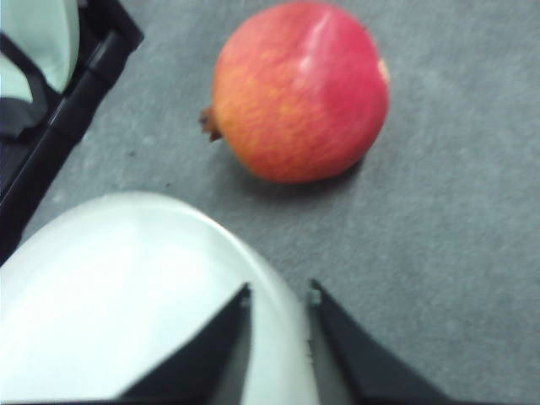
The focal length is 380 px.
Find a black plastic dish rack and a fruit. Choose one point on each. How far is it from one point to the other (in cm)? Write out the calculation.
Black plastic dish rack: at (36, 148), depth: about 25.8 cm
Fruit: at (299, 109), depth: about 14.9 cm
Offset across the image: about 17.0 cm
Depth offset = 25.8 - 14.9 = 10.9 cm
Distance = sqrt(offset across the image^2 + depth offset^2) = sqrt(17.0^2 + 10.9^2) = 20.2 cm
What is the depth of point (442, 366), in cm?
14.8
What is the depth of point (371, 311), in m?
0.165
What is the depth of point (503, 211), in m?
0.167
